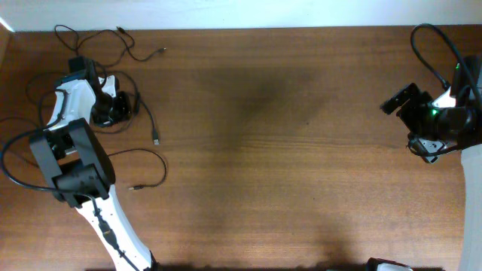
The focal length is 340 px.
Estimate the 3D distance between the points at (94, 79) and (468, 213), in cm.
71.6
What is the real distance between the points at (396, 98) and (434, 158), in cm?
13.2
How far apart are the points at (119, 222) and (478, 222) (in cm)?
55.2
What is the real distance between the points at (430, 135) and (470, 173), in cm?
13.6
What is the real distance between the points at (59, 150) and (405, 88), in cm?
61.5
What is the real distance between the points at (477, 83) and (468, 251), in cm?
22.9
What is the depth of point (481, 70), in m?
0.477
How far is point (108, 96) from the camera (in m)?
0.850
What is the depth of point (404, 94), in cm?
61.2
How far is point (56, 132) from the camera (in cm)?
56.9
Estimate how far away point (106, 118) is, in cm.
89.2
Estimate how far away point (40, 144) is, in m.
0.546
